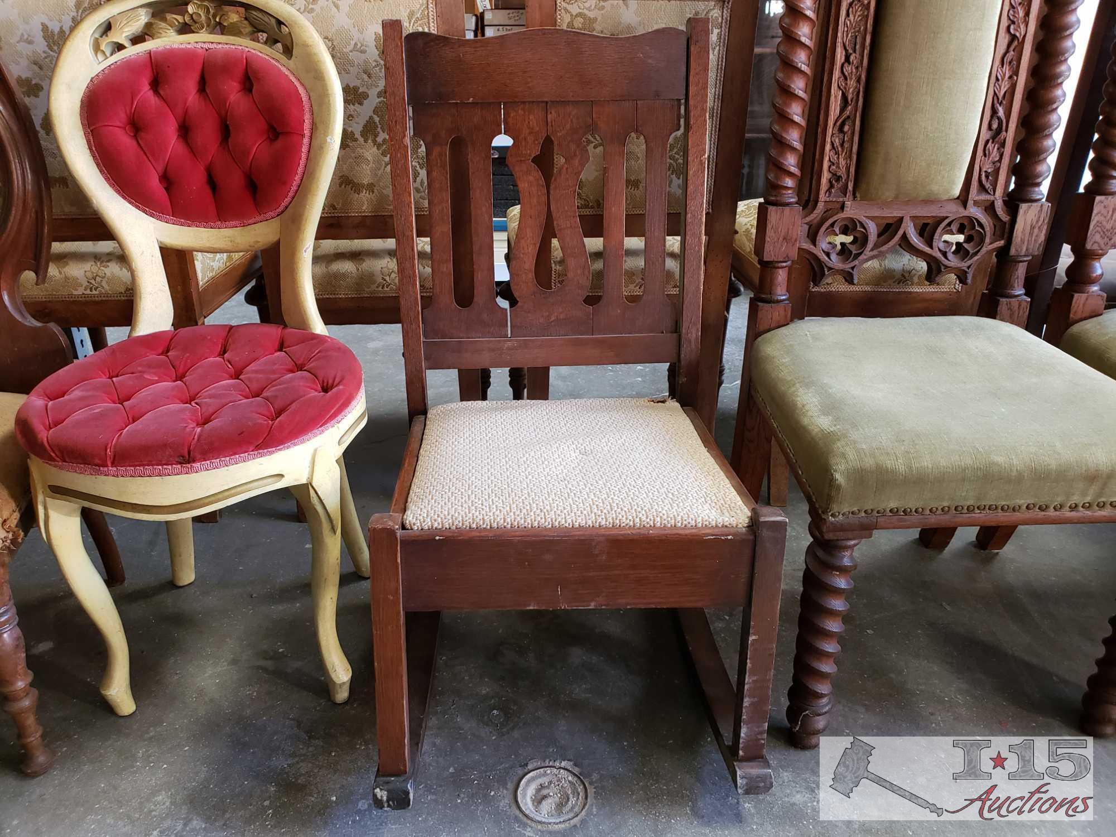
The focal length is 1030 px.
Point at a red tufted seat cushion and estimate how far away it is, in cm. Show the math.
Position in the image: (189, 400)
Edges: (15, 427), (360, 374)
Apparent size = √((360 - 15)² + (427 - 374)²) = 349 px
Real size ≈ 44.2 cm
Distance = focal length × real size / apparent size = 1030 × 44.2 / 349 = 130.4 cm
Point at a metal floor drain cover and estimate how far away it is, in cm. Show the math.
Position in the image: (552, 795)
Edges: (515, 793), (588, 799)
Apparent size = √((588 - 515)² + (799 - 793)²) = 73 px
Real size ≈ 9.3 cm
Distance = focal length × real size / apparent size = 1030 × 9.3 / 73 = 131.2 cm
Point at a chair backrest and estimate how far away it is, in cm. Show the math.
Position in the image: (534, 115)
Edges: (548, 31), (548, 362)
Apparent size = 362 - 31 = 331 px
Real size ≈ 44.8 cm
Distance = focal length × real size / apparent size = 1030 × 44.8 / 331 = 139.4 cm
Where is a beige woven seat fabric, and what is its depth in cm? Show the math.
Position in the image: (567, 468)
Edges: (419, 462), (724, 475)
Apparent size = √((724 - 419)² + (475 - 462)²) = 305 px
Real size ≈ 36.9 cm
Distance = focal length × real size / apparent size = 1030 × 36.9 / 305 = 124.6 cm
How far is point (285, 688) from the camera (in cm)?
149.6
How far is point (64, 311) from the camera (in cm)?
180.3
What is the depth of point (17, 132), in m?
1.454
